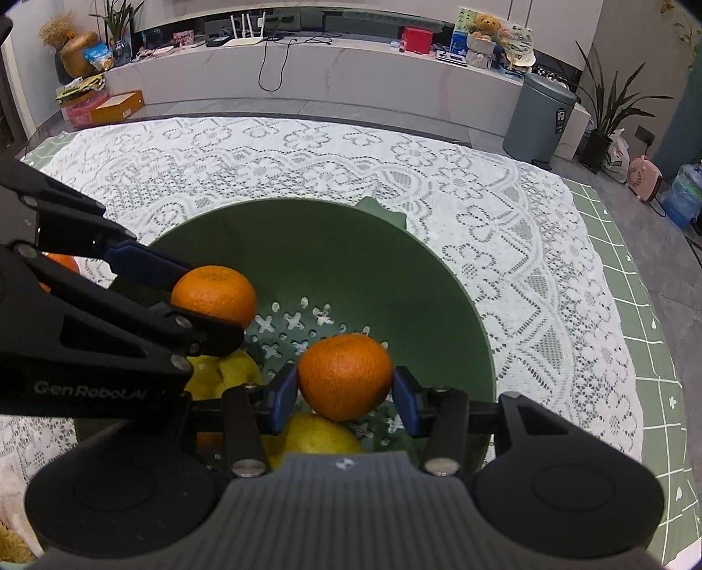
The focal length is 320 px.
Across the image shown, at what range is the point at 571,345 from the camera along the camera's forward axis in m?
0.23

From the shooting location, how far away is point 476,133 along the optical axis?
1380mm

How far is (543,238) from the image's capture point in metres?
0.31

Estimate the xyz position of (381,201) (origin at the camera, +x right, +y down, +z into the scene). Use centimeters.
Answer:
(3.6, -9.4, 32.3)

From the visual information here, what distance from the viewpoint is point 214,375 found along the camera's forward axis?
14.8cm

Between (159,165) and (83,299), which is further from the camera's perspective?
(159,165)

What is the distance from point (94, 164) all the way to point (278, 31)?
5.055 ft

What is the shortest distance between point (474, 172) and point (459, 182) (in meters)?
0.04

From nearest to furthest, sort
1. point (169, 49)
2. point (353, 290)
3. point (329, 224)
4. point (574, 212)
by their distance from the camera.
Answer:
point (329, 224) → point (353, 290) → point (574, 212) → point (169, 49)

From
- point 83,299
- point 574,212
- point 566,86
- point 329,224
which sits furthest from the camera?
point 566,86

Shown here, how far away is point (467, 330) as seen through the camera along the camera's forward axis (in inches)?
5.94

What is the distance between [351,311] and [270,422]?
13.7 centimetres

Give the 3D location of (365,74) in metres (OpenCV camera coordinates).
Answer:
(0.095, -1.038, 1.296)

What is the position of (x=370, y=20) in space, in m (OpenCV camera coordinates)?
(0.131, -1.448, 1.282)

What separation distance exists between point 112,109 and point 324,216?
2.07 metres

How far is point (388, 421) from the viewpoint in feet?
0.64

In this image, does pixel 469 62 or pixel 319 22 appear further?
pixel 319 22

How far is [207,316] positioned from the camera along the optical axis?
0.13 meters

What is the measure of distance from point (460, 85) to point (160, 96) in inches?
65.75

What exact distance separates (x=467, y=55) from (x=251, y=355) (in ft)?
5.65

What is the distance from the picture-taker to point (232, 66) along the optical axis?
4.332 feet

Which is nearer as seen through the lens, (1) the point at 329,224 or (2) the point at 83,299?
(2) the point at 83,299

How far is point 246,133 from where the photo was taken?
40.7 cm
